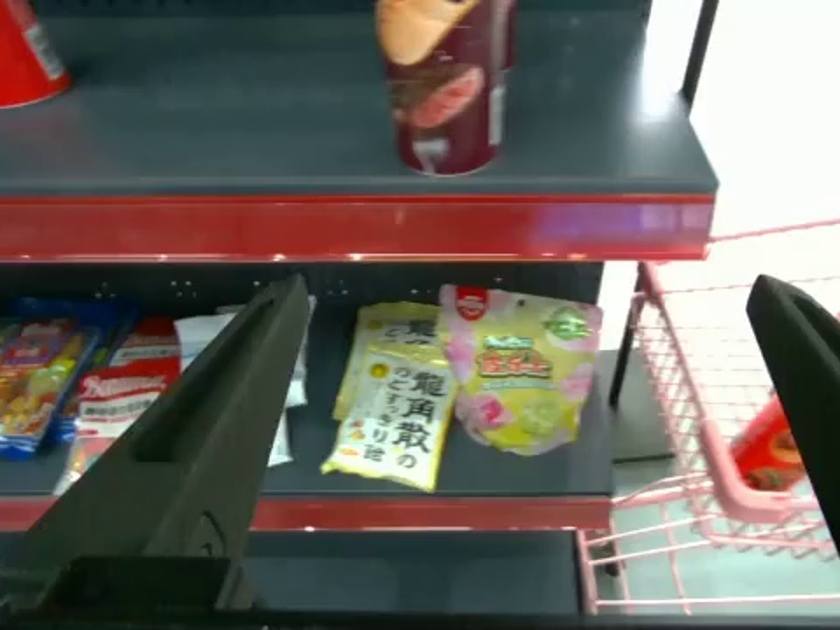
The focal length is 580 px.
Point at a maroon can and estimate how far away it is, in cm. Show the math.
Pixel: (445, 79)
Edges: (391, 88), (504, 88)
Size in pixels = 504 − 391 = 113 px
Real size ≈ 6.2 cm
Distance = focal length × real size ÷ size in pixels = 580 × 6.2 ÷ 113 = 31.8 cm
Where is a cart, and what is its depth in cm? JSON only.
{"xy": [742, 497], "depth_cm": 42.4}
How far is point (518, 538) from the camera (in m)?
1.005
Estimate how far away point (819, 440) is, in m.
0.102
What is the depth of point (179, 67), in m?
0.478
